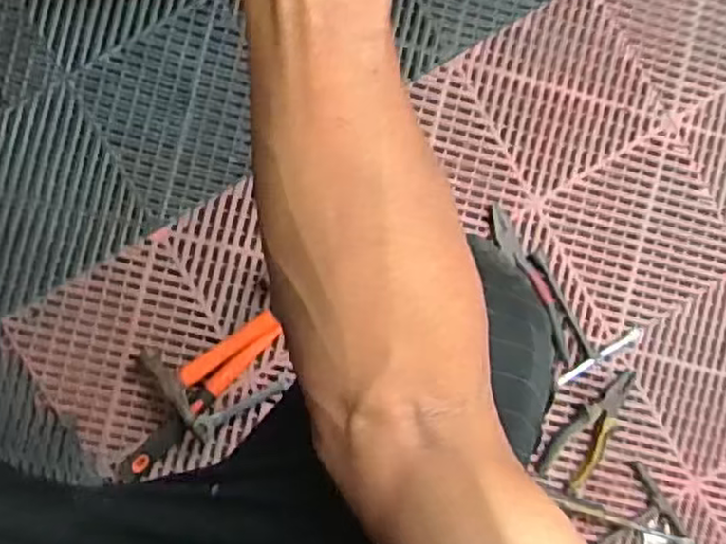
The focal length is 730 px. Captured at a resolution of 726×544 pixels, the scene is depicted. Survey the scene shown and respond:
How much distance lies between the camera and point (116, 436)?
0.813 metres

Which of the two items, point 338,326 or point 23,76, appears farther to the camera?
point 23,76

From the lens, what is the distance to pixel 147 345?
32.21 inches

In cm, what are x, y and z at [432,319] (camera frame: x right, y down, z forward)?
(2.8, 2.0, 30.4)

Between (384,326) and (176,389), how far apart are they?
21.44 inches

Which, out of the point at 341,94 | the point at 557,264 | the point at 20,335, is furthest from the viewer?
the point at 557,264

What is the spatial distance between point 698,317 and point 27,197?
0.817m

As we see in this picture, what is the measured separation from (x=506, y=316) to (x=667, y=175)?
0.630m

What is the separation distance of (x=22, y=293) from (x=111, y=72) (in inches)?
10.57

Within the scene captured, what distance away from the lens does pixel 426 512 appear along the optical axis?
287 millimetres

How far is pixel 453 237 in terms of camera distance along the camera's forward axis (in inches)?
12.19

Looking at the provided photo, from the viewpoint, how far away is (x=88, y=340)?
80.9 cm

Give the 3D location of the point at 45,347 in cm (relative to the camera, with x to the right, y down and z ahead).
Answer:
(-35.7, 8.5, 80.1)

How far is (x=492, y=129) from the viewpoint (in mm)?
879

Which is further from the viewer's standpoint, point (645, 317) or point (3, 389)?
point (645, 317)

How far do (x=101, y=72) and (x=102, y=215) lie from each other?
0.532 feet

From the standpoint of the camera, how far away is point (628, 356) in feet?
3.003

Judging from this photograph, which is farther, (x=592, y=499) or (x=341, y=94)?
(x=592, y=499)

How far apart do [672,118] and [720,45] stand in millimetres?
121

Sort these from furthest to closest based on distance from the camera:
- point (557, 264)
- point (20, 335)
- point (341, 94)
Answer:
point (557, 264), point (20, 335), point (341, 94)

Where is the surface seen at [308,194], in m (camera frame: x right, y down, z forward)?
(-0.022, -0.032, 0.297)

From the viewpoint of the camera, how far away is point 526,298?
40.0 centimetres

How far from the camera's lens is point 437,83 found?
86.8 cm
